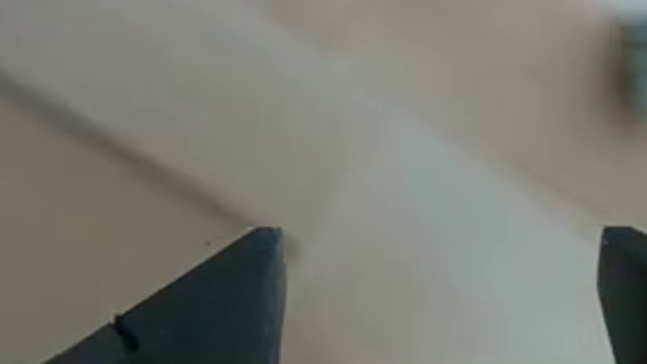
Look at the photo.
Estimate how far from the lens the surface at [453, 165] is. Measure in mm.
139 mm from the camera.
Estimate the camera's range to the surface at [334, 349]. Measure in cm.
Roughly 13.3 cm from the viewpoint.
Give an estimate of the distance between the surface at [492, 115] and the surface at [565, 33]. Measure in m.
Roughly 0.024 m in a straight line.
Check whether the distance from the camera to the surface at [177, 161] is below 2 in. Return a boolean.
False
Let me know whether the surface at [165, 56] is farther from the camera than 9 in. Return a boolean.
False
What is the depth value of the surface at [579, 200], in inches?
5.7 in, roughly.
